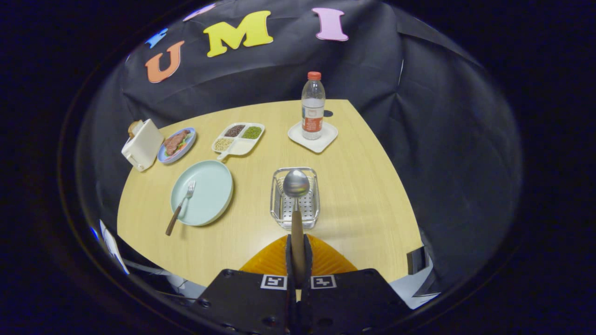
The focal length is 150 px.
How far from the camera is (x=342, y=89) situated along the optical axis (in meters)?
0.693

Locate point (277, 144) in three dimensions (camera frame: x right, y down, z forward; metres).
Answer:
(-0.074, -0.091, 0.444)

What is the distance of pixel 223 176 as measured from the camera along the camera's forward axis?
361 millimetres

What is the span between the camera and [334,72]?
1.993 feet

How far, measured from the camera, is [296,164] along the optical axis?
1.282ft

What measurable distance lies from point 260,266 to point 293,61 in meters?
0.829

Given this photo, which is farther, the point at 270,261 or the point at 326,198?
the point at 326,198

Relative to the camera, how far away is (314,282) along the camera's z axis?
5.5cm

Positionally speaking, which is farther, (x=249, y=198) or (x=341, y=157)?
(x=341, y=157)

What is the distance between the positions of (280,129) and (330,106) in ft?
0.896

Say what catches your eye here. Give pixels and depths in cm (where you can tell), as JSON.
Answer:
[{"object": "wire cutlery holder", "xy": [307, 208]}, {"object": "pale blue plate", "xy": [202, 192], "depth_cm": 33.4}, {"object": "water bottle", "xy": [312, 105]}, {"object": "table", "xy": [363, 186], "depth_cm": 33.3}, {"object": "white square coaster", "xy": [318, 144], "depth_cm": 42.7}, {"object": "fork", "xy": [177, 212]}]

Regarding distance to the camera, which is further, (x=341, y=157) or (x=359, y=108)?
(x=359, y=108)

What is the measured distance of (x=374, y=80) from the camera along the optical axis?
61.3 centimetres

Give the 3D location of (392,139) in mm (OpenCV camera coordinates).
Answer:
(587, -239, 831)

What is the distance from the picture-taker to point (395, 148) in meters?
0.825

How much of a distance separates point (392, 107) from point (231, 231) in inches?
40.85

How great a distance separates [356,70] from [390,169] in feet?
2.152

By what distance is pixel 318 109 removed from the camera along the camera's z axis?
0.354 metres
